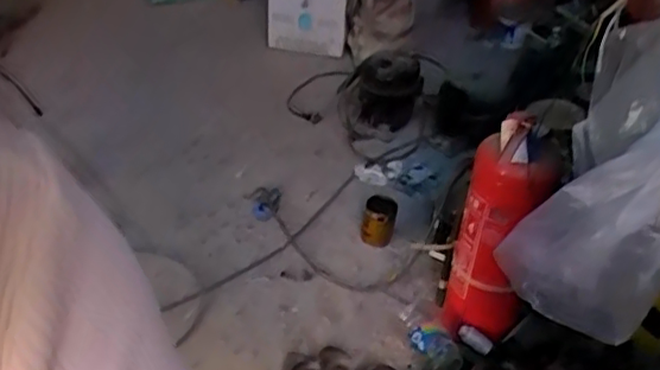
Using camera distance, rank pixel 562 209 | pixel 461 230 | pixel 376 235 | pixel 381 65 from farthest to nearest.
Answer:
pixel 381 65, pixel 376 235, pixel 461 230, pixel 562 209

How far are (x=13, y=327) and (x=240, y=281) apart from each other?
42.01 inches

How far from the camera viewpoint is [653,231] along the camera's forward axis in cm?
53.8

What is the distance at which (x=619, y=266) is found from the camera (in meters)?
0.580

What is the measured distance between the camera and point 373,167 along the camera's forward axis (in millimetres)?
1540

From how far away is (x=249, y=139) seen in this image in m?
1.593

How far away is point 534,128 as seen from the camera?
2.978 feet

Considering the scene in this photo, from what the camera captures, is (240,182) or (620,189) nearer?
(620,189)

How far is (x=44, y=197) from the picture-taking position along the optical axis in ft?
0.632

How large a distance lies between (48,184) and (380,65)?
1.462m

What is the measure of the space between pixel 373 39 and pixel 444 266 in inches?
32.35

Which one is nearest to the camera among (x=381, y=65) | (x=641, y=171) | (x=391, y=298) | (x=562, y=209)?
(x=641, y=171)

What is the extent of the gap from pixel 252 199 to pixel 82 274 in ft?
3.900

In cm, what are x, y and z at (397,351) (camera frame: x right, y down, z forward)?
(11.3, 28.2, 112.9)

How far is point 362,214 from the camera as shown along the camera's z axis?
52.67 inches

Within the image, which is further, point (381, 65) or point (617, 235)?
point (381, 65)

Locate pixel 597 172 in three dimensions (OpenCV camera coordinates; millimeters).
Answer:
(238, -11, 593)

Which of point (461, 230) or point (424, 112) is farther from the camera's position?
point (424, 112)

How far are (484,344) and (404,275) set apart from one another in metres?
0.204

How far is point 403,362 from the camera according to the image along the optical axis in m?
1.111

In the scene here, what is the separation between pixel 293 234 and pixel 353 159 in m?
0.345

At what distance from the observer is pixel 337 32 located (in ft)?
6.183

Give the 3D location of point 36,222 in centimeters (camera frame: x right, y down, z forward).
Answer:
(-8.3, 1.1, 18.8)
